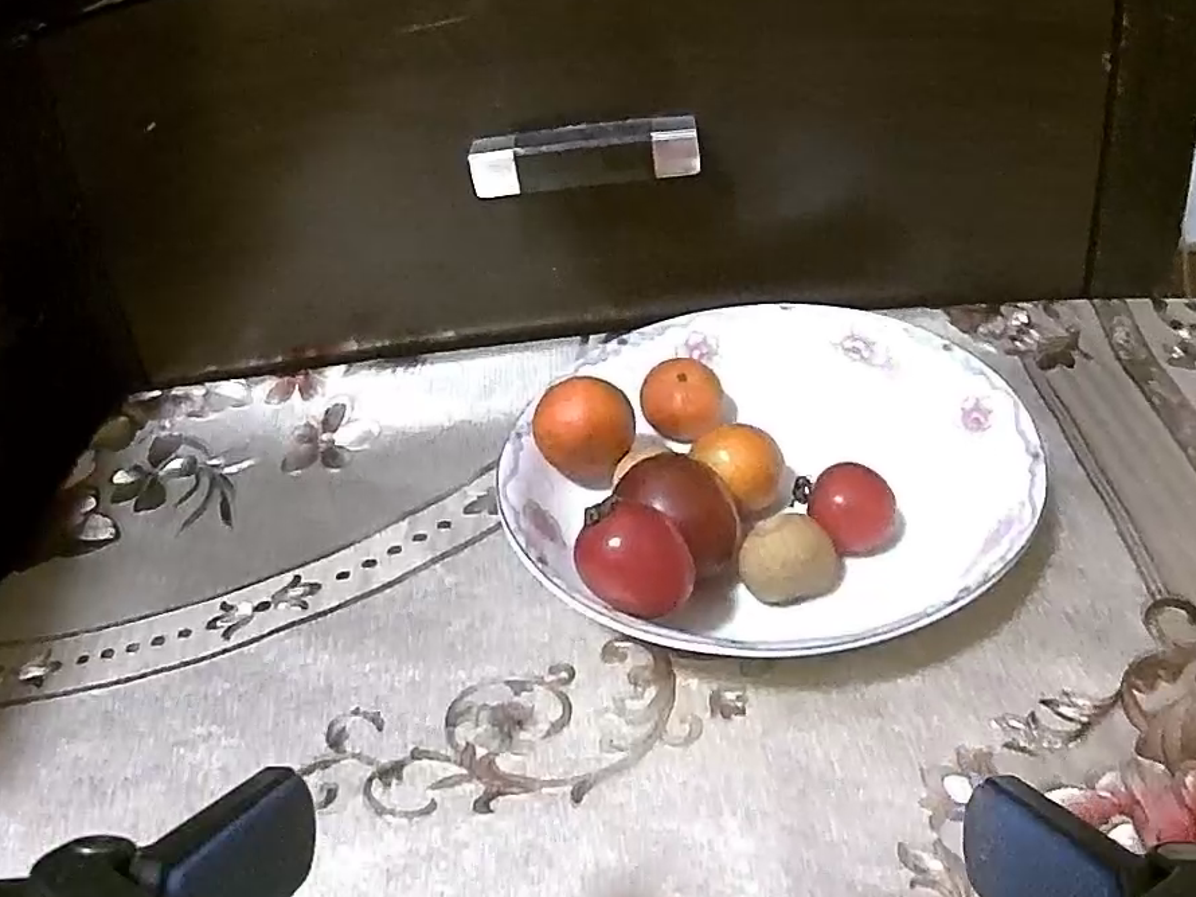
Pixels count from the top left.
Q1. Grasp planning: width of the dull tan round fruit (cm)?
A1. 2.9

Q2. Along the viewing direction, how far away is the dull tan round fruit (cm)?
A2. 29.2

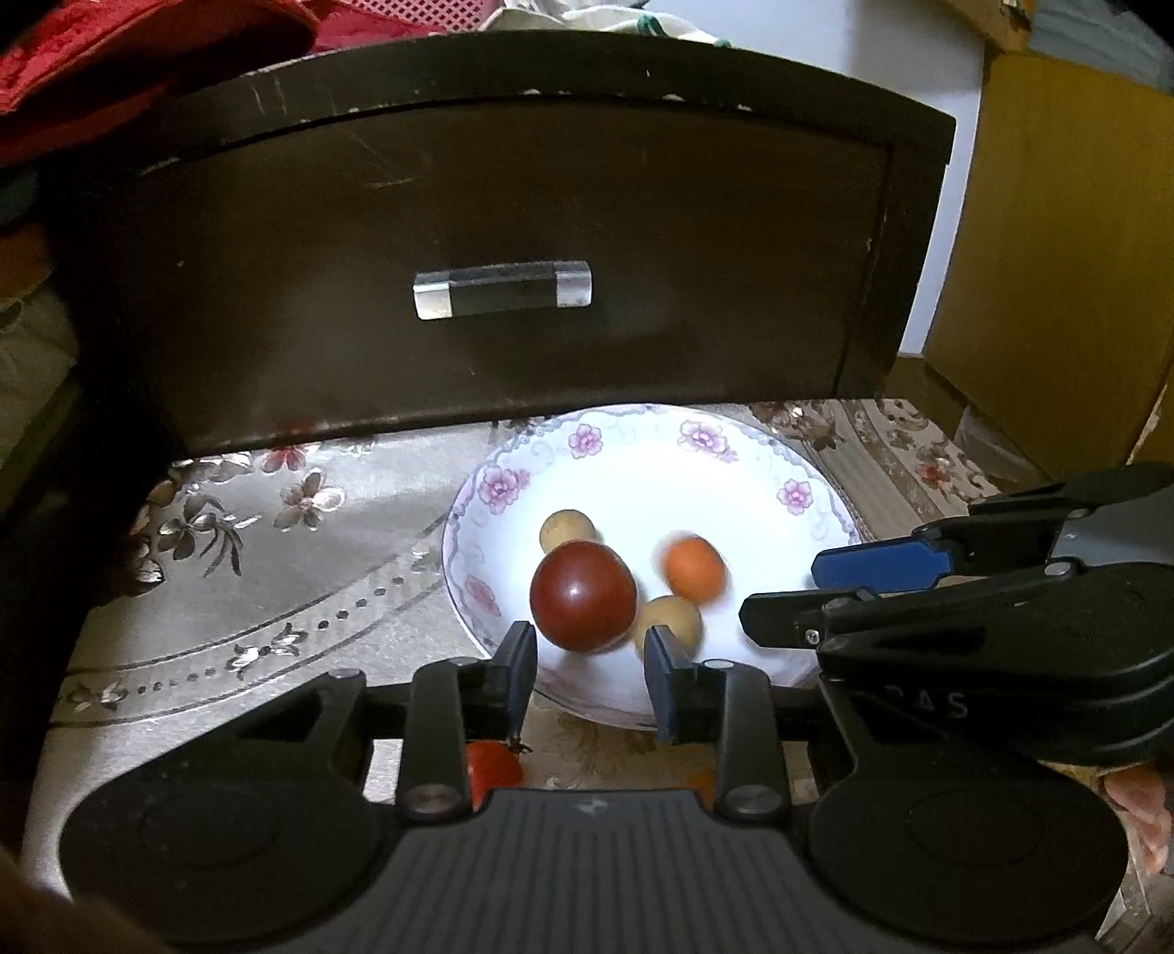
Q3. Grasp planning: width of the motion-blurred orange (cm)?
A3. 2.6

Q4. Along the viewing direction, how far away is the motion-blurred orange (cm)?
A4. 22.0

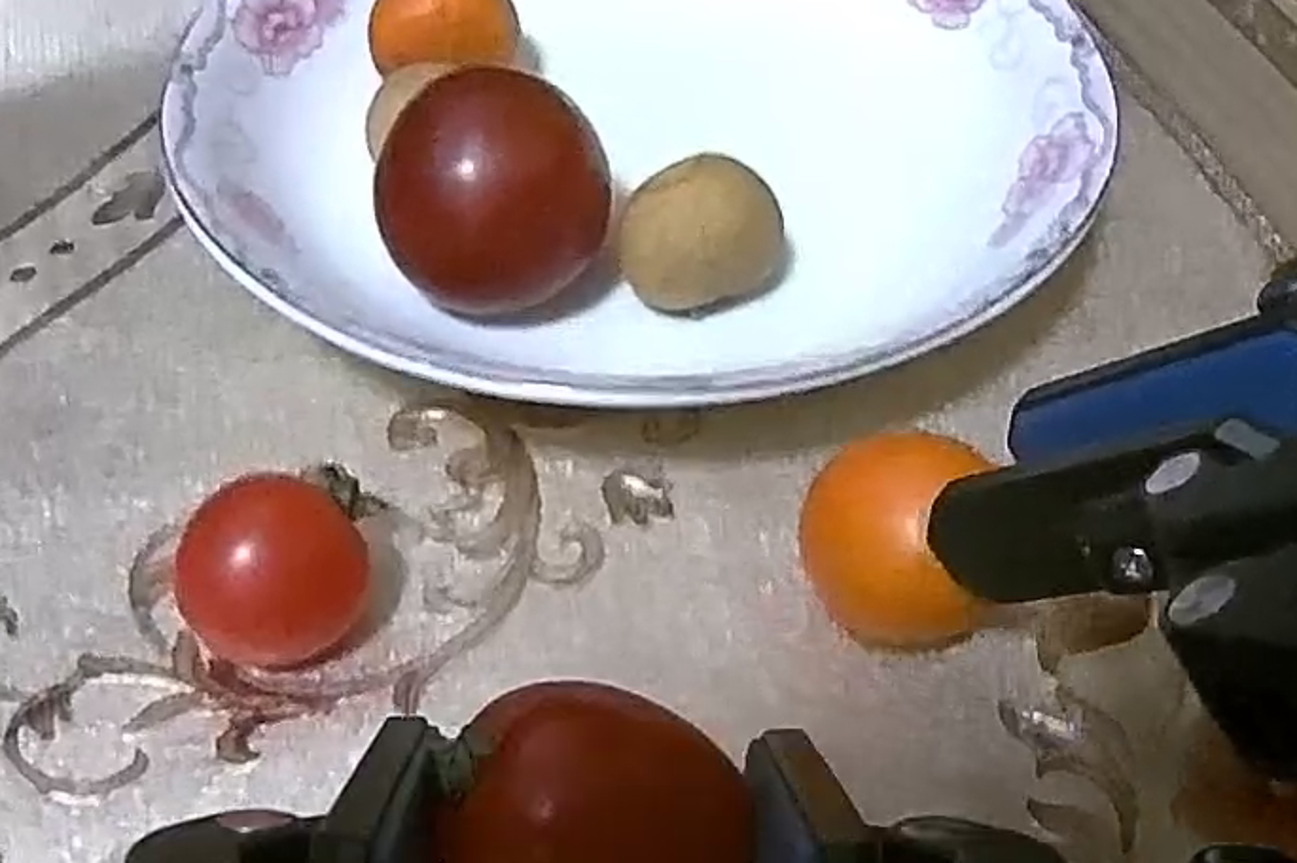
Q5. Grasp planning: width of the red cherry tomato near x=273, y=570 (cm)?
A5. 3.0

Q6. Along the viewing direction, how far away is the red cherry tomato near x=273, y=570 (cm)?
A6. 19.6

